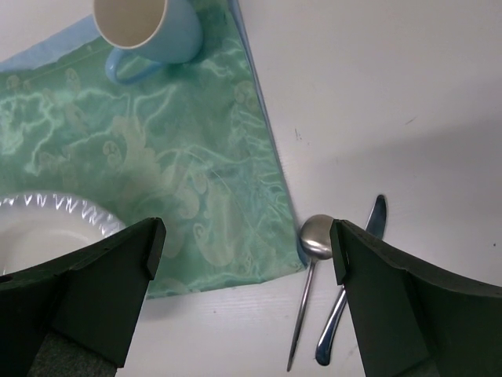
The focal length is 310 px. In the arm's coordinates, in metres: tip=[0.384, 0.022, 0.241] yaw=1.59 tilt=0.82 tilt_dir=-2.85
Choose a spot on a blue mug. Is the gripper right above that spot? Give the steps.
Blue mug: pixel (159, 31)
Spot straight below the gripper: (307, 186)
Error right in the picture ~ -0.123 m
Error up in the picture ~ 0.150 m
Picture right, in the arm's axes = (cos(yaw), sin(yaw)) = (cos(1.59), sin(1.59)) = (-0.019, 1.000)
Picture up, in the arm's axes = (-sin(yaw), cos(yaw)) = (-1.000, -0.019)
Move = error right * picture right + error up * picture up = -0.123 * (-0.019, 1.000) + 0.150 * (-1.000, -0.019) = (-0.148, -0.126) m
Target = tip + move = (0.384, 0.022) + (-0.148, -0.126) = (0.236, -0.104) m
Distance to move = sqrt((-0.148)**2 + (-0.126)**2) = 0.194 m
Lined up (within 0.02 m)? 0.194 >= 0.02, so no
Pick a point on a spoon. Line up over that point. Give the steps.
Spoon: pixel (314, 232)
Spot straight below the gripper: (307, 186)
Error right in the picture ~ 0.010 m
Error up in the picture ~ -0.052 m
Picture right, in the arm's axes = (cos(yaw), sin(yaw)) = (cos(1.59), sin(1.59)) = (-0.019, 1.000)
Picture up, in the arm's axes = (-sin(yaw), cos(yaw)) = (-1.000, -0.019)
Move = error right * picture right + error up * picture up = 0.010 * (-0.019, 1.000) + (-0.052) * (-1.000, -0.019) = (0.052, 0.011) m
Target = tip + move = (0.384, 0.022) + (0.052, 0.011) = (0.436, 0.033) m
Distance to move = sqrt(0.052**2 + 0.011**2) = 0.053 m
Already lined up (within 0.02 m)? 0.053 >= 0.02, so no
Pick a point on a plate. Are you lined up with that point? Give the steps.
Plate: pixel (44, 225)
Spot straight below the gripper: (307, 186)
Error right in the picture ~ -0.318 m
Error up in the picture ~ -0.050 m
Picture right, in the arm's axes = (cos(yaw), sin(yaw)) = (cos(1.59), sin(1.59)) = (-0.019, 1.000)
Picture up, in the arm's axes = (-sin(yaw), cos(yaw)) = (-1.000, -0.019)
Move = error right * picture right + error up * picture up = -0.318 * (-0.019, 1.000) + (-0.050) * (-1.000, -0.019) = (0.056, -0.317) m
Target = tip + move = (0.384, 0.022) + (0.056, -0.317) = (0.440, -0.295) m
Distance to move = sqrt(0.056**2 + (-0.317)**2) = 0.322 m
Lined up (within 0.02 m)? 0.322 >= 0.02, so no
